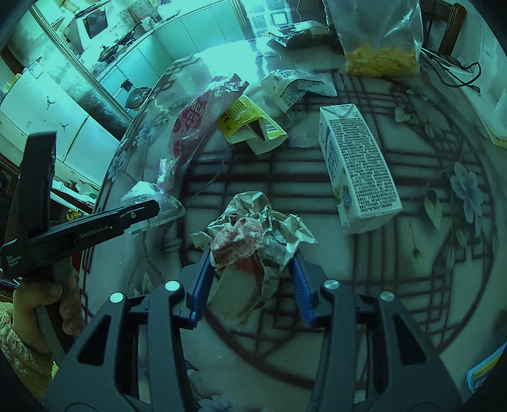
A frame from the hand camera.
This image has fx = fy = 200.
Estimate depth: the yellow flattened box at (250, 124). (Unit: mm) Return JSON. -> {"estimate_mm": 190}
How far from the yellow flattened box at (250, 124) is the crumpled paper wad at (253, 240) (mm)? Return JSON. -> {"estimate_mm": 132}
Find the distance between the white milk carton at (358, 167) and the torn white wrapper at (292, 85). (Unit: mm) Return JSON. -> {"estimate_mm": 158}
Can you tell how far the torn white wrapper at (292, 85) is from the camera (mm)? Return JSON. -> {"estimate_mm": 221}
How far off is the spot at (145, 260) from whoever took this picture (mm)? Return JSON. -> {"estimate_mm": 210}
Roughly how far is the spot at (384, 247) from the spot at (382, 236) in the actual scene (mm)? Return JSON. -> {"estimate_mm": 11}
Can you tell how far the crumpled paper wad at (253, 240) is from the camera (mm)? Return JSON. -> {"estimate_mm": 104}
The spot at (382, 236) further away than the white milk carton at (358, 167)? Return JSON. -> {"estimate": true}
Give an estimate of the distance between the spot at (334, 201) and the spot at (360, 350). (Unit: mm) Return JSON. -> {"estimate_mm": 146}
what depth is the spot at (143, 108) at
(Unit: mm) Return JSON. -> {"estimate_mm": 378}
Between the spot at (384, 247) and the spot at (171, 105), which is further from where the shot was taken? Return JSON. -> {"estimate": "spot at (171, 105)"}
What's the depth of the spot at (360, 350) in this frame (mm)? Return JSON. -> {"estimate_mm": 114}
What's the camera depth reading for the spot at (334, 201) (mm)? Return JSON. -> {"estimate_mm": 177}
